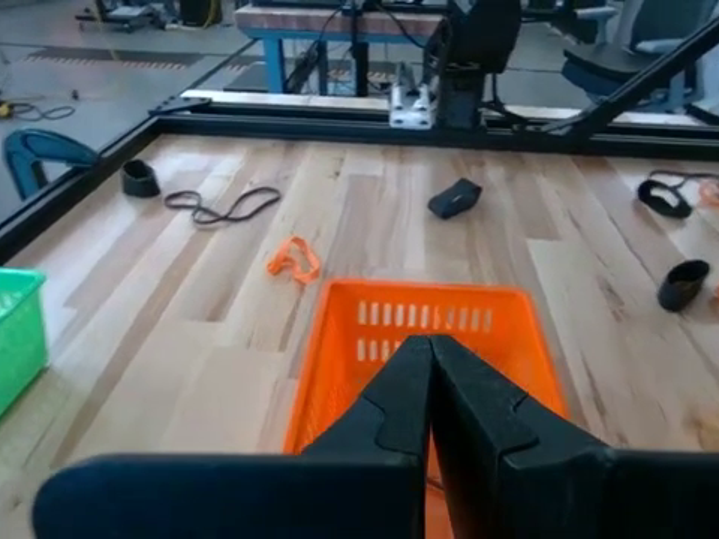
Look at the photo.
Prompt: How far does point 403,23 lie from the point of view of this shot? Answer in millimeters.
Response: 1443 mm

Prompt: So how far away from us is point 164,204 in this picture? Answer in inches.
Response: 18.1 in

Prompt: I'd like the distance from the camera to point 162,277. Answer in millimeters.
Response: 367 mm

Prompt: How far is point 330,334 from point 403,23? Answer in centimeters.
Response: 142.4 cm

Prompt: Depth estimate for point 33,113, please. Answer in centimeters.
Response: 326.3 cm

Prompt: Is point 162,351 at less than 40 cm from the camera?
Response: yes

